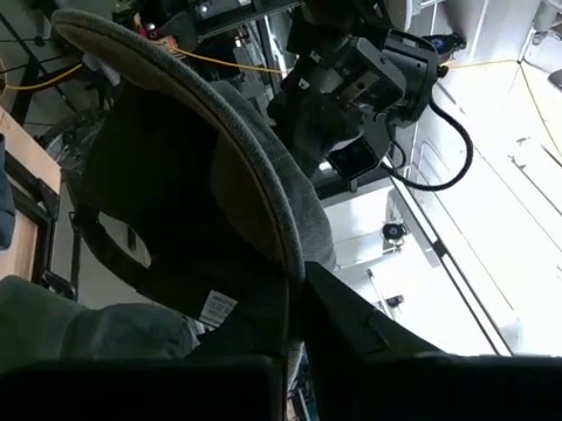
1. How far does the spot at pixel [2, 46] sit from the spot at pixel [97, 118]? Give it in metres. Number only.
0.814
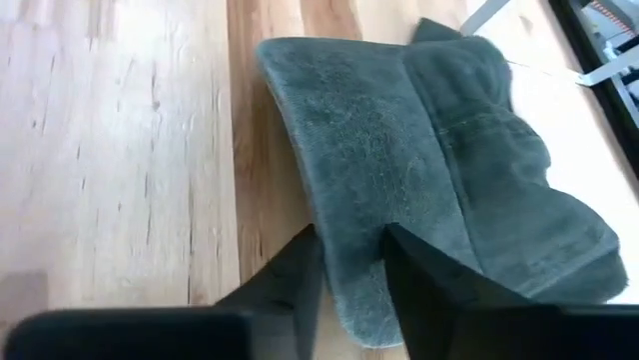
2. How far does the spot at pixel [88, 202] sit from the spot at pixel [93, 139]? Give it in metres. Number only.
0.024
